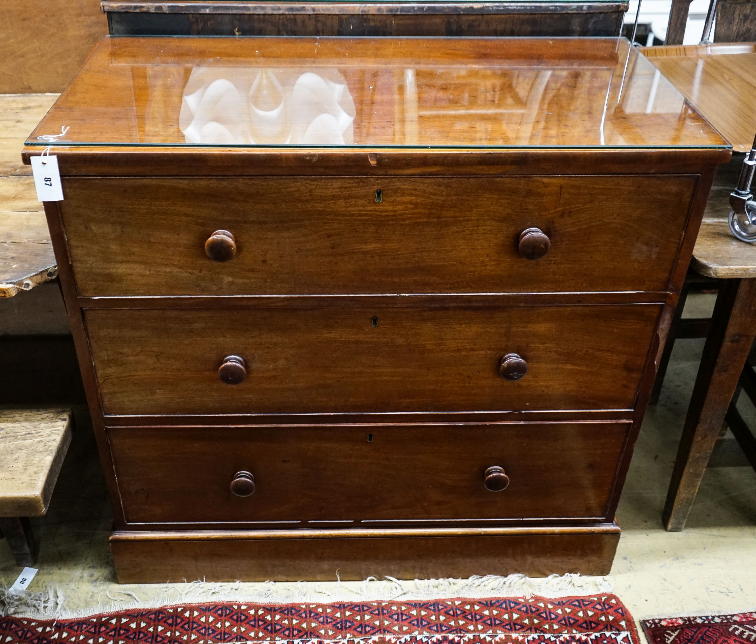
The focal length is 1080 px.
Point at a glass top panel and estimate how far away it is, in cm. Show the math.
Position in the image: (371, 95)
Opposite edges: (64, 95), (726, 143)
Size in pixels = √((726 − 64)² + (143 − 95)²) = 664 px
Actual size ≈ 102.0 cm
Depth = focal length × actual size / size in pixels = 1080 × 102.0 / 664 = 165.9 cm
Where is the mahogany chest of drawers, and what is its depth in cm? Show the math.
Position in the image: (368, 297)
Opposite edges: (72, 323), (686, 265)
Size in pixels = √((686 − 72)² + (323 − 265)²) = 617 px
Actual size ≈ 98.0 cm
Depth = focal length × actual size / size in pixels = 1080 × 98.0 / 617 = 171.5 cm
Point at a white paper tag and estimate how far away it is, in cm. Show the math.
Position in the image: (47, 178)
Opposite edges: (41, 156), (52, 200)
Size in pixels = √((52 − 41)² + (200 − 156)²) = 45 px
Actual size ≈ 6.4 cm
Depth = focal length × actual size / size in pixels = 1080 × 6.4 / 45 = 153.6 cm
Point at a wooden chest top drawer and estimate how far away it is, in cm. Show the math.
Position in the image: (373, 234)
Opposite edges: (69, 239), (681, 230)
Size in pixels = √((681 − 69)² + (239 − 230)²) = 612 px
Actual size ≈ 91.9 cm
Depth = focal length × actual size / size in pixels = 1080 × 91.9 / 612 = 162.2 cm
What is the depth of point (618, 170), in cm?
157.5
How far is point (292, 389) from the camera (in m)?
1.788
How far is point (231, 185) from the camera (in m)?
1.570
